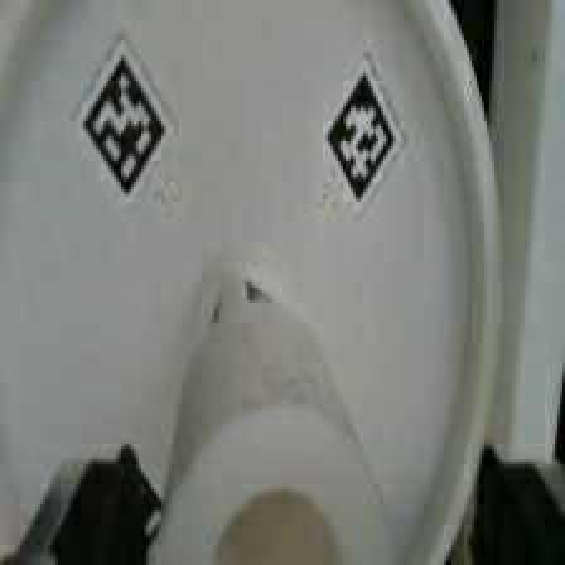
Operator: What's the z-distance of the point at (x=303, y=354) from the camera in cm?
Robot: 8.8
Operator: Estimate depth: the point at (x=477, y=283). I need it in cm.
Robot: 17.3
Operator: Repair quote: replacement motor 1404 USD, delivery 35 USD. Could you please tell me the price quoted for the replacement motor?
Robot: 1404 USD
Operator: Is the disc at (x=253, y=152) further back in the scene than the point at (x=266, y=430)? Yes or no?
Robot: yes
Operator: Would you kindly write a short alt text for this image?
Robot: A pale hollow tube on a round white surface with black-and-white markers, seen from a gripper camera.
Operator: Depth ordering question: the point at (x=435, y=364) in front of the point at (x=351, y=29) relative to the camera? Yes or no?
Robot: no
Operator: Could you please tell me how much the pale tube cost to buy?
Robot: Can't tell from the photo.
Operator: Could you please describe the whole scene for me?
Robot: A large white round surface fills most of the view, with a pale hollow tube standing on it and pointing towards the camera. Black-and-white square markers are stuck to the surface, two of them clearly visible near the top with the numbers 30 and 31 beside them. Dark gripper parts show at the lower left and lower right edges.
